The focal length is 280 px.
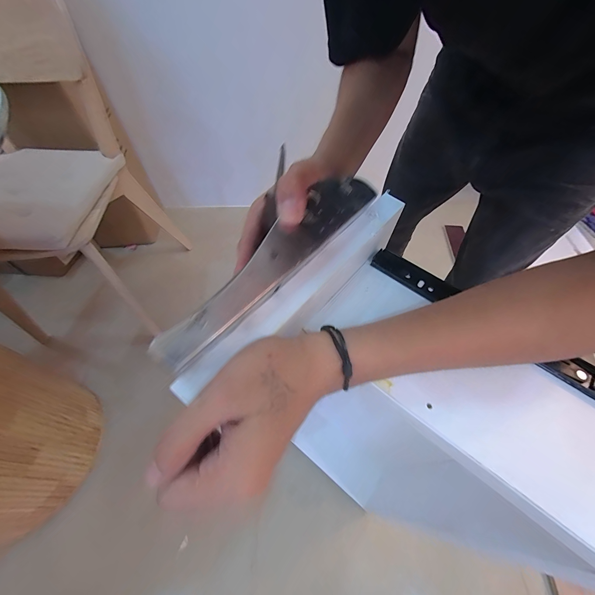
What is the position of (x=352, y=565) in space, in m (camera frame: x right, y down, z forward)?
(0.126, 0.615, 0.637)

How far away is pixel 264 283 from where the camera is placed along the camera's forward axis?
17.6cm

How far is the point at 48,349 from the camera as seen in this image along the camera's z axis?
983 mm

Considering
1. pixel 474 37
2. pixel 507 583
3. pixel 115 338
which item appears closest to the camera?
pixel 474 37

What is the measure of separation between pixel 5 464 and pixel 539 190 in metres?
1.063

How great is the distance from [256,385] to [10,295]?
5.018 ft

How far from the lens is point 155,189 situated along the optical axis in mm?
1295

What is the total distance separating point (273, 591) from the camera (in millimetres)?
612

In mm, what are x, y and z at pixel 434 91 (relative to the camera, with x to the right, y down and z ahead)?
(245, -367, 495)

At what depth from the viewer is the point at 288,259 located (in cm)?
18.8

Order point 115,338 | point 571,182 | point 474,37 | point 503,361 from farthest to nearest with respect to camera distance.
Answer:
point 115,338, point 571,182, point 474,37, point 503,361

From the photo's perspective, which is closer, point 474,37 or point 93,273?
point 474,37

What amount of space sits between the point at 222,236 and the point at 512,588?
1.452 m

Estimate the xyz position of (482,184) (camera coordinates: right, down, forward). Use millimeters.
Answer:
(319, -195, 480)

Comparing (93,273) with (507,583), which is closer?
(507,583)

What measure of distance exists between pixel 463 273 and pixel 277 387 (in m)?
0.477

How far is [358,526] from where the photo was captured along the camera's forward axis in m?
0.679

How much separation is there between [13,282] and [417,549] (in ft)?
5.653

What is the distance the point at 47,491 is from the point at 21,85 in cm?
104.6

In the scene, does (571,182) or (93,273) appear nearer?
(571,182)

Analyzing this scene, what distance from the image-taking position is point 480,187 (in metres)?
0.486

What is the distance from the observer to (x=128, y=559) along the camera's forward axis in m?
0.670

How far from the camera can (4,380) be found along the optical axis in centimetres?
55.9
